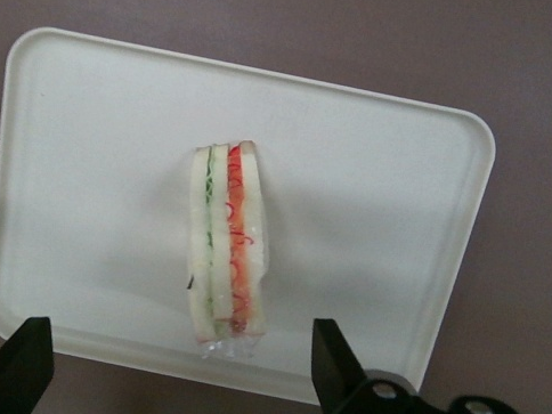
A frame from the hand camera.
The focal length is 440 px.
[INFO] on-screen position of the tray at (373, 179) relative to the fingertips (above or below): above
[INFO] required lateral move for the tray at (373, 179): right
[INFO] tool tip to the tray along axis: 0.19 m
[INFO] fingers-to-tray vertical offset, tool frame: up 0.02 m
